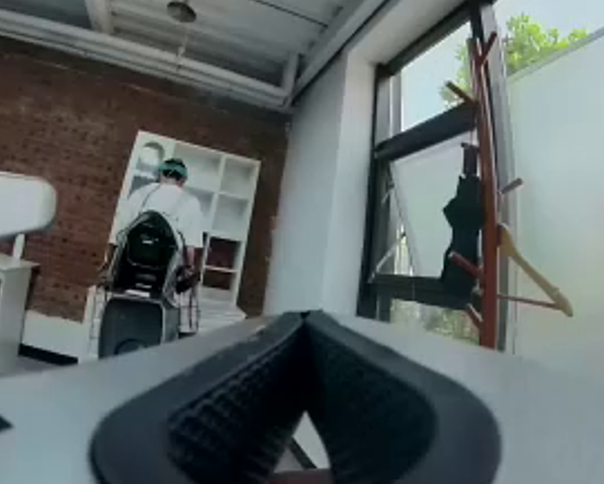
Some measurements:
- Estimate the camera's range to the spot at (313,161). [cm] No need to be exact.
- roughly 231 centimetres
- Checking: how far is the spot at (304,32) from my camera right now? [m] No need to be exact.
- roughly 2.20 metres
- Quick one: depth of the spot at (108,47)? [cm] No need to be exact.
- roughly 207 centimetres
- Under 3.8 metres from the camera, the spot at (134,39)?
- yes
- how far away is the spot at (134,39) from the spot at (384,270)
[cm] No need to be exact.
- roughly 285 centimetres
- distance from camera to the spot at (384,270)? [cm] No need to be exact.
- roughly 201 centimetres
